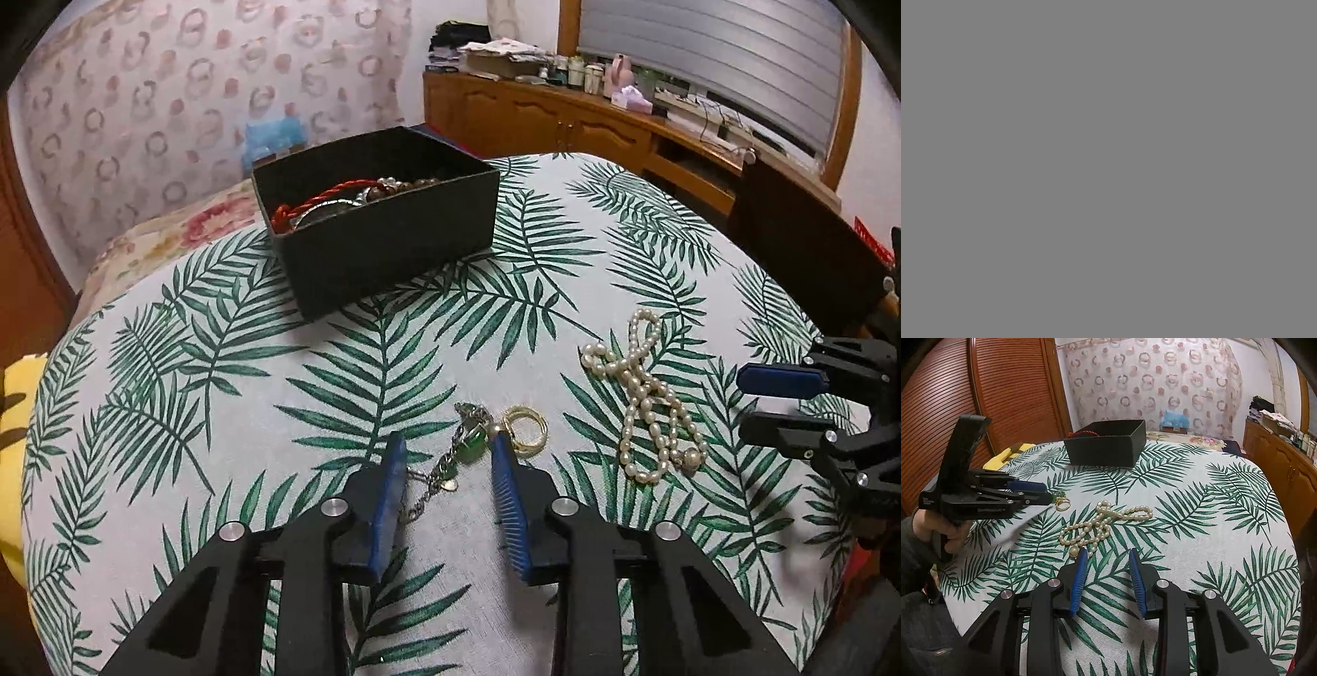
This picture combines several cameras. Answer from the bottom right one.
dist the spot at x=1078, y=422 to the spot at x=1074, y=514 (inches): 96
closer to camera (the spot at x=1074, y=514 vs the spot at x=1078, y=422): spot at x=1074, y=514
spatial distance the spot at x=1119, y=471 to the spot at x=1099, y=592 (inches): 7
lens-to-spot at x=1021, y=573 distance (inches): 6
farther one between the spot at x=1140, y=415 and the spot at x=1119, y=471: spot at x=1140, y=415
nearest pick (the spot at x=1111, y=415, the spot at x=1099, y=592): spot at x=1099, y=592
